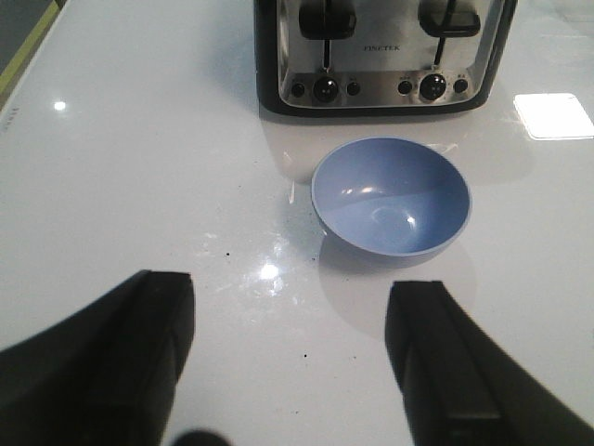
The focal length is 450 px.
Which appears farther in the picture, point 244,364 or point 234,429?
point 244,364

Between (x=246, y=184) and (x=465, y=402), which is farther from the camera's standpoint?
(x=246, y=184)

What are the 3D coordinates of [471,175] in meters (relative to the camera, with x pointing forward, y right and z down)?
(0.471, 0.178, -0.028)

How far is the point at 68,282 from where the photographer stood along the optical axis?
1.302ft

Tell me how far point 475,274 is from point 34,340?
0.38 metres

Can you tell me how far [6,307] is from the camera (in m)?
0.38

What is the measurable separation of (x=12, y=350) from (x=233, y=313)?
0.30 meters

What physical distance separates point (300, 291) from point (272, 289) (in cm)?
2.4

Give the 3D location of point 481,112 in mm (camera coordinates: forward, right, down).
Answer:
(534, 214, -104)

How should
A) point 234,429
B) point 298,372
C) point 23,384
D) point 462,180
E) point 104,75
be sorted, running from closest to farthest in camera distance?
point 23,384 < point 234,429 < point 298,372 < point 462,180 < point 104,75

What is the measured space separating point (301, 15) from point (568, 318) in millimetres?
347

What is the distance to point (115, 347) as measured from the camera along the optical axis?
0.09 meters

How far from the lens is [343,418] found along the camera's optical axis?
0.32 meters

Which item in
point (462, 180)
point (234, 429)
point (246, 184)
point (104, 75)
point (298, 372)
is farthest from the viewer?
point (104, 75)

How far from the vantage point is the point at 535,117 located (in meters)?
0.53

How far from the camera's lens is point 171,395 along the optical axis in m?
0.10

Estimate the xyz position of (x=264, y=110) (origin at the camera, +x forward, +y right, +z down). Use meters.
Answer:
(0.544, -0.039, -0.110)

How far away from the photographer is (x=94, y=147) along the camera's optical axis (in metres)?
0.51

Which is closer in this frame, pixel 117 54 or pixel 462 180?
pixel 462 180

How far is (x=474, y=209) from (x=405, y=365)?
0.38m

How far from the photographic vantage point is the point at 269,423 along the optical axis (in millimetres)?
321

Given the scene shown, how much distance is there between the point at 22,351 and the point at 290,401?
28.2 centimetres

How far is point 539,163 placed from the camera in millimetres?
479
